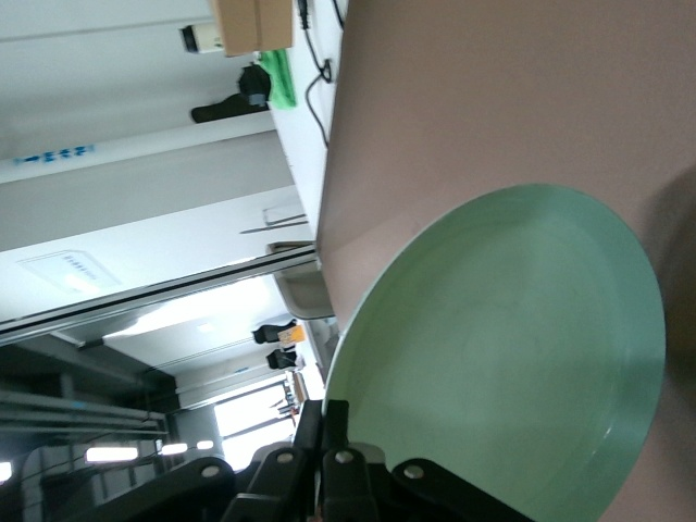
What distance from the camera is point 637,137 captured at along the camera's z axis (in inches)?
7.50

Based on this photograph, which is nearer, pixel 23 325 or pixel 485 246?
pixel 485 246

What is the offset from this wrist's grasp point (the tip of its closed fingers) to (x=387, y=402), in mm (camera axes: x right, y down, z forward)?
(25, -8, 3)

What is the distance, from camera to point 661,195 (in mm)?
188

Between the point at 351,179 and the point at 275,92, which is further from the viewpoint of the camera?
the point at 275,92

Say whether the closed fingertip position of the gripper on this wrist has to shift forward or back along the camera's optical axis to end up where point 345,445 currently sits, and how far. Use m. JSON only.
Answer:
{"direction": "back", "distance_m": 0.035}

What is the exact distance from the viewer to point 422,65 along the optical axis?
1.169 feet

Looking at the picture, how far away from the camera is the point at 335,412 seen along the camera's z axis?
14.7 cm

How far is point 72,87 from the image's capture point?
1.964 metres

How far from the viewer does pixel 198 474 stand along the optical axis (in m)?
0.107

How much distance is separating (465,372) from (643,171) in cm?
12.4

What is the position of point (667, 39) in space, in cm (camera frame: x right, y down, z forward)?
(12.7, -9.1, 16.8)

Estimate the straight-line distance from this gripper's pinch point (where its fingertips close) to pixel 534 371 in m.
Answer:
0.095

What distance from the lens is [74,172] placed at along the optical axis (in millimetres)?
2192

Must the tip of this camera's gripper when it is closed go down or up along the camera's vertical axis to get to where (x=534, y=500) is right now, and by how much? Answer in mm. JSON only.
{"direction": "down", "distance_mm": 43}

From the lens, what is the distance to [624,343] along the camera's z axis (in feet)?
0.599

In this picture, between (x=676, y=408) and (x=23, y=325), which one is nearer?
(x=676, y=408)

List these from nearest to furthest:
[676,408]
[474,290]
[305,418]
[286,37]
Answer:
[305,418], [474,290], [676,408], [286,37]

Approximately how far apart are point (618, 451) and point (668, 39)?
0.574ft

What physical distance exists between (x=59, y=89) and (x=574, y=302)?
244.8 centimetres

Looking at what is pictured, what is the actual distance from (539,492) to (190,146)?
248.3cm

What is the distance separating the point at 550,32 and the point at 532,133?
55mm

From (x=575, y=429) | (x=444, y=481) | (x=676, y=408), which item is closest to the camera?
(x=444, y=481)

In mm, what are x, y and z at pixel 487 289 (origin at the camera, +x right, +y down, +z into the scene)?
(55, 10, 170)

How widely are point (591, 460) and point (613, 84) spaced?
0.571 feet

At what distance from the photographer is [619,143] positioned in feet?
0.657

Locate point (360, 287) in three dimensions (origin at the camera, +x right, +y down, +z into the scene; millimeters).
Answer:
(17, 41, 784)
